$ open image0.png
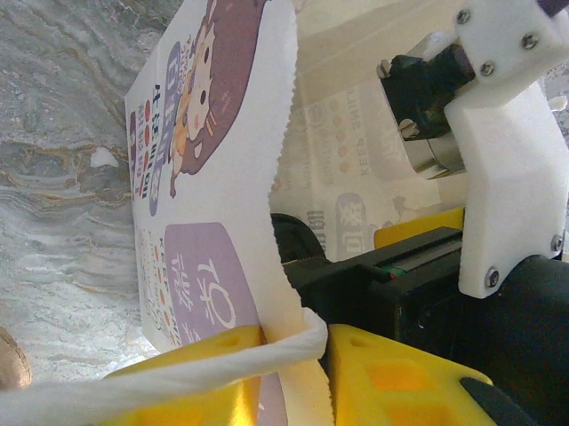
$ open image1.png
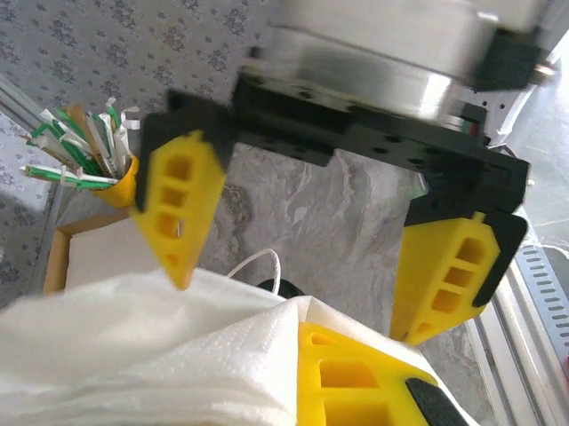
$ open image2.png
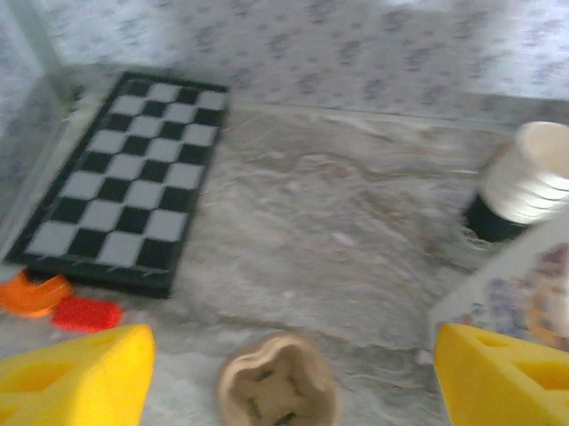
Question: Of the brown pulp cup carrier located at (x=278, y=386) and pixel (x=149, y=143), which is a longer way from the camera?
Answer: Pixel (x=149, y=143)

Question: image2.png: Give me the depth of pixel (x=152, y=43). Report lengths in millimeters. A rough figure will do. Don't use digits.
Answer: Five hundred fifty-eight millimetres

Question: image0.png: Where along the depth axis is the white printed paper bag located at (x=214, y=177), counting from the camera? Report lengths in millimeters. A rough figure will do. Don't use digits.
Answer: One hundred nineteen millimetres

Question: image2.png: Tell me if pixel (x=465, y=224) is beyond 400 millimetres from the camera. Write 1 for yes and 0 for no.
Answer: 1

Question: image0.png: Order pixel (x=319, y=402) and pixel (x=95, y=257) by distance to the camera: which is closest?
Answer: Pixel (x=319, y=402)

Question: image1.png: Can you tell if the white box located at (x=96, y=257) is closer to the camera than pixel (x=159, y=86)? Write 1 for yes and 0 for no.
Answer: 1

